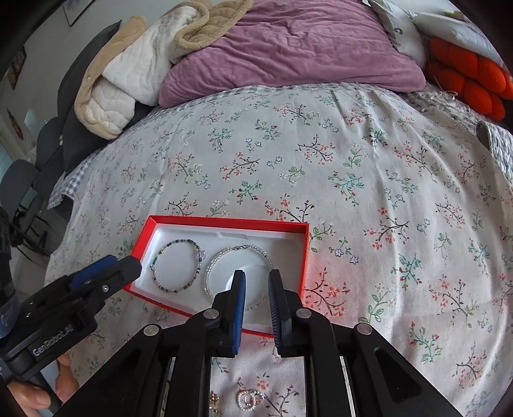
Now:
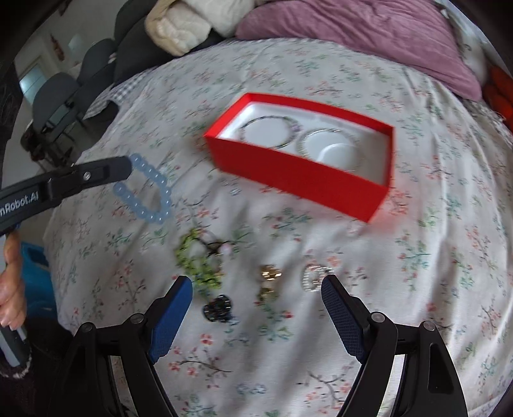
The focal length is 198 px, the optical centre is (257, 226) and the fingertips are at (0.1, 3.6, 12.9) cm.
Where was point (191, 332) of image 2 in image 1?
out of view
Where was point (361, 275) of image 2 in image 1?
[291, 392]
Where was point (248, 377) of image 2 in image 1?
out of view
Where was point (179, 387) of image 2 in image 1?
out of view
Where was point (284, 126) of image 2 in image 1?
[189, 254]
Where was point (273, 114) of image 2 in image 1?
[179, 237]
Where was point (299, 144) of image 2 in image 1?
[205, 278]
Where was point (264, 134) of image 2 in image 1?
[172, 269]
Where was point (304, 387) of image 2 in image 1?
out of view
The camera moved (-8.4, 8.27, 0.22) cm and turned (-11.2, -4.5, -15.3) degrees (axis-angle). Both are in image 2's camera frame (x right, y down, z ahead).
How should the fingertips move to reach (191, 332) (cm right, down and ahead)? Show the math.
Match in image 1: out of view, so can't triangulate
Estimated depth ≈ 15.1 cm
Right of the camera ≈ -5.9 cm
Down from the camera ≈ 9.5 cm
From the fingertips = (right, down, depth) - fingertips = (-5.9, 9.5, 15.1) - (0.1, 3.6, 12.9) = (-6.0, 5.9, 2.2) cm
Between the fingers? no
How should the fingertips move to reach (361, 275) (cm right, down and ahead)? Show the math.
Match in image 1: (291, 392)
Lens distortion: too large to triangulate
Estimated depth ≈ 14.9 cm
Right of the camera ≈ 8.9 cm
Down from the camera ≈ 4.2 cm
From the fingertips = (right, down, depth) - fingertips = (8.9, 4.2, 14.9) - (0.1, 3.6, 12.9) = (8.8, 0.6, 2.0) cm
Between the fingers? no
